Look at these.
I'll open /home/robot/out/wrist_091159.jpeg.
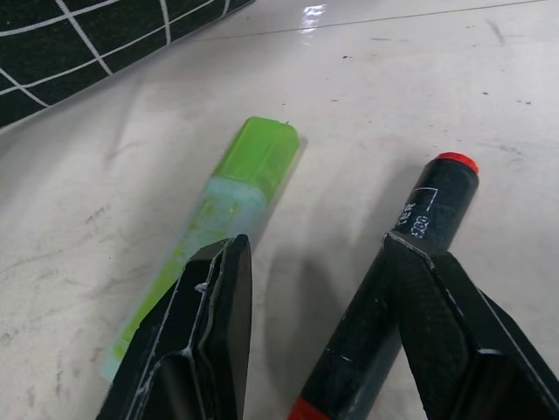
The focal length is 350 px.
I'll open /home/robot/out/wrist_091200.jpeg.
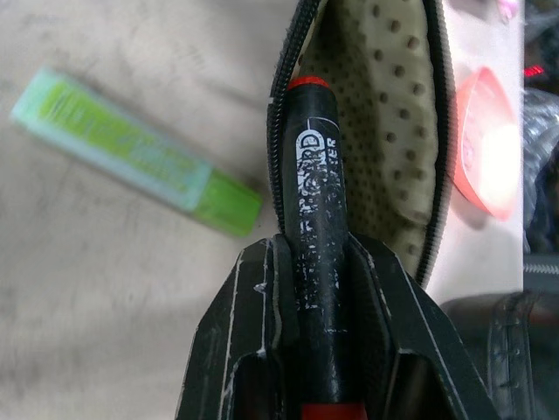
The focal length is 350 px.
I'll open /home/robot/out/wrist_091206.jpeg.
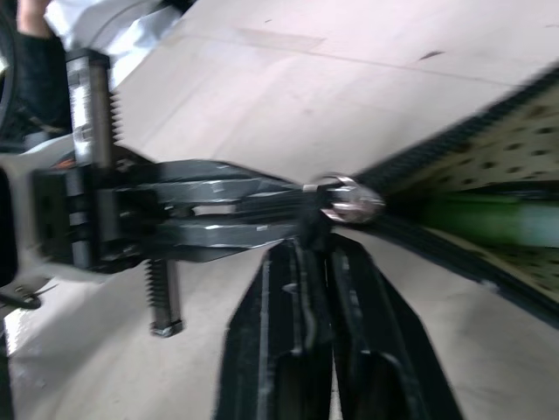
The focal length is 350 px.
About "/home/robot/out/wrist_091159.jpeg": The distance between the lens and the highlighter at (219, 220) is 5 inches.
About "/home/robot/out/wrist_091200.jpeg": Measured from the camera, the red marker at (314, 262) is 3 inches away.
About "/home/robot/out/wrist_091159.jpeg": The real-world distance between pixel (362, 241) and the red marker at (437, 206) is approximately 1 inch.
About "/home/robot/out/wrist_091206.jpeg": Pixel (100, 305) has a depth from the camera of 11 inches.
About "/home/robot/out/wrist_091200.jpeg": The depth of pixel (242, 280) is 3 inches.
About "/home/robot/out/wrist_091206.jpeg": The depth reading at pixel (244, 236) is 4 inches.
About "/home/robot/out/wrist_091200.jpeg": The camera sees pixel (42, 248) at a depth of 5 inches.
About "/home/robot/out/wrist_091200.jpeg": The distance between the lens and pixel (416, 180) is 4 inches.
